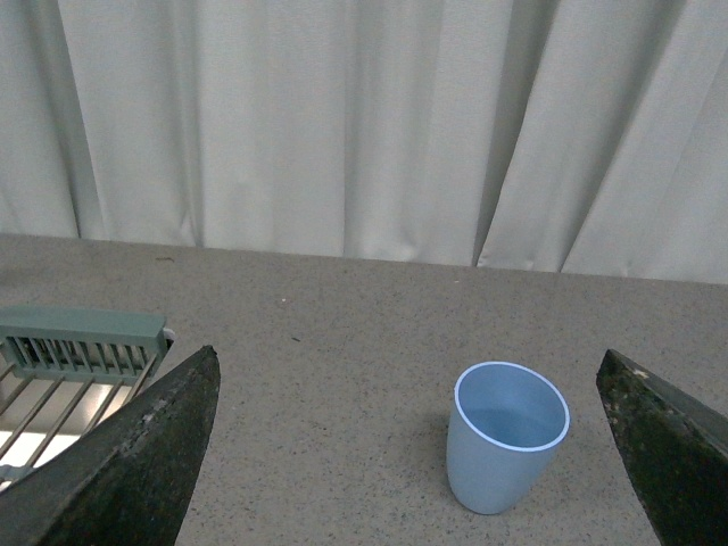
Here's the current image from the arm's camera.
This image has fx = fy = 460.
Input: Compute the norm of the vector from the spot at (383, 195) to the spot at (287, 516). Measure in inches. Roughly is fine. Return JSON.
Output: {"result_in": 16}
Input: The spot at (314, 281) or the spot at (296, 524), which one's closer? Return JSON.
Output: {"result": "spot at (296, 524)"}
Input: Estimate the camera's range to the spot at (383, 195). Measure in inches. Roughly is fine. Return JSON.
Output: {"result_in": 24}
Input: Who is nearer to the camera, the spot at (262, 149) or the spot at (287, 516)? Return JSON.
Output: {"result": "spot at (287, 516)"}
